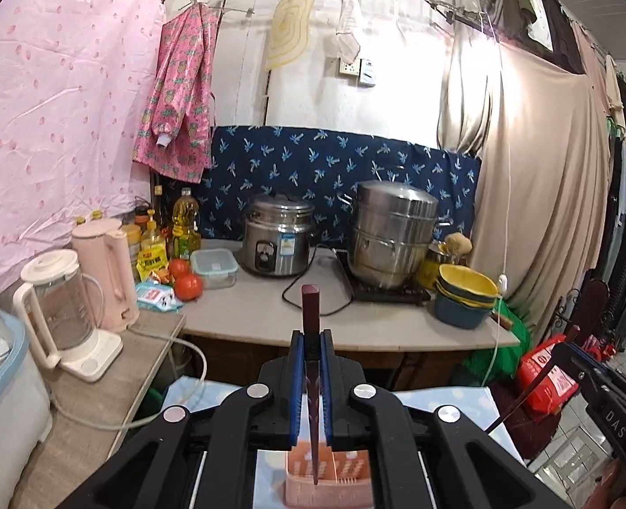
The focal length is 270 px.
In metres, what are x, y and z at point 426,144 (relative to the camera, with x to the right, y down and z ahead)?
(0.541, -0.533, 1.153)

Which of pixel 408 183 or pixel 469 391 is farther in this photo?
pixel 408 183

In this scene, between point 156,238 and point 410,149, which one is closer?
point 156,238

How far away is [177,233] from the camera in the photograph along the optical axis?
2.898 feet

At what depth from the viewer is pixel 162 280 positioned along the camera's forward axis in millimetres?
736

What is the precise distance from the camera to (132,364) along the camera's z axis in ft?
1.429

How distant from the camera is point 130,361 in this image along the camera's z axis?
0.441m

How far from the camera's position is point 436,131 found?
112.9 centimetres

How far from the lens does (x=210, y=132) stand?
0.943m

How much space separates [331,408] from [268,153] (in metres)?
1.082

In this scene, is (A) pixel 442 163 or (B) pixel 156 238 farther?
(A) pixel 442 163

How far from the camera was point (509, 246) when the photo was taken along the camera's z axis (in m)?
1.013

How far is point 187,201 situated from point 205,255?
20.2cm

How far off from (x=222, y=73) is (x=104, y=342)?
45.10 inches

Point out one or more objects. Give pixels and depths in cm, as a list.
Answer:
- blurred pink slotted plastic basket [329, 485]: 22.9 cm

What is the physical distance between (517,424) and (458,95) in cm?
140.1

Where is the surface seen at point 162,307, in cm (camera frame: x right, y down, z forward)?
(-39.5, 13.6, 62.8)

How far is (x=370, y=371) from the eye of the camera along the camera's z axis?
90.3 centimetres
